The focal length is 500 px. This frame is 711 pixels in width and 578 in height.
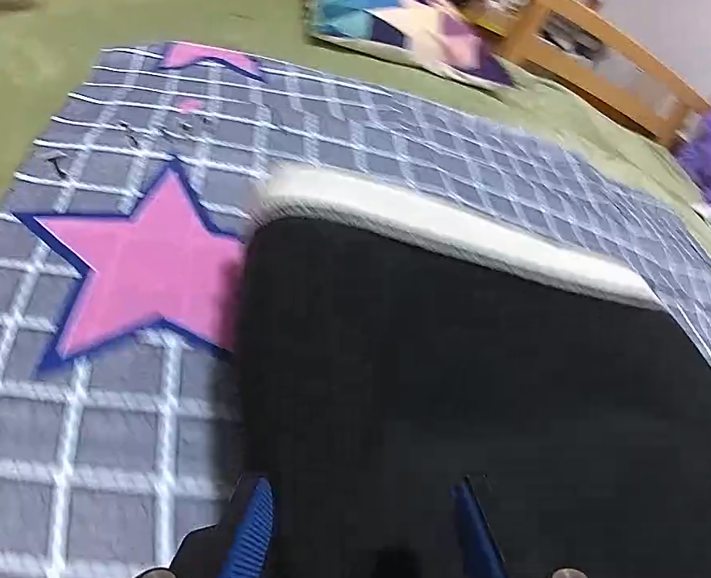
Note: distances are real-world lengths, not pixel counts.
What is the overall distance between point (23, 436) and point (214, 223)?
0.177 m

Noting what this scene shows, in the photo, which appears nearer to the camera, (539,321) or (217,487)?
(217,487)

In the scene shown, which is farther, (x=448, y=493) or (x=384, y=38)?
(x=384, y=38)

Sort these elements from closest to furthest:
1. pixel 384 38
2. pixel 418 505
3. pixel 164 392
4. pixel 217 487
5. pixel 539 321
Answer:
1. pixel 418 505
2. pixel 217 487
3. pixel 164 392
4. pixel 539 321
5. pixel 384 38

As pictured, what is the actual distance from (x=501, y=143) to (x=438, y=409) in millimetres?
521

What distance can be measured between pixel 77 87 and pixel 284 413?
0.392 meters

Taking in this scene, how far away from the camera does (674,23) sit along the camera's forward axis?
1544 millimetres

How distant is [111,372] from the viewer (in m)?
0.205

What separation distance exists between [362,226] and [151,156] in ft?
0.590

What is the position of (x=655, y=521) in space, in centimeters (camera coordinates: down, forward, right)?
(10.9, 19.1, 14.9)

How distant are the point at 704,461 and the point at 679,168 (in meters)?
1.381

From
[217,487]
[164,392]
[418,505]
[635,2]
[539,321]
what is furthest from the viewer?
[635,2]

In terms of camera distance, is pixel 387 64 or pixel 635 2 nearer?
pixel 387 64

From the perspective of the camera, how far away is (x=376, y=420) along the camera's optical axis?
0.595 ft

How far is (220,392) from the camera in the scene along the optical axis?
22.0 cm

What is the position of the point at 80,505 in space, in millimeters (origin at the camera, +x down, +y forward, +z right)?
(79, 156, -107)

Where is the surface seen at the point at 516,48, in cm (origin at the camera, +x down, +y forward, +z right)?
(-61.3, 109.4, 39.1)

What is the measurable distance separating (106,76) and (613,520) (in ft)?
1.714

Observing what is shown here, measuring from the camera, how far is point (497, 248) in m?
0.276

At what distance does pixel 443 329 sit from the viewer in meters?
0.222

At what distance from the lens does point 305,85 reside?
51.8 centimetres

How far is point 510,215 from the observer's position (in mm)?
457

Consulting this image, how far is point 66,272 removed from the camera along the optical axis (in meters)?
0.235
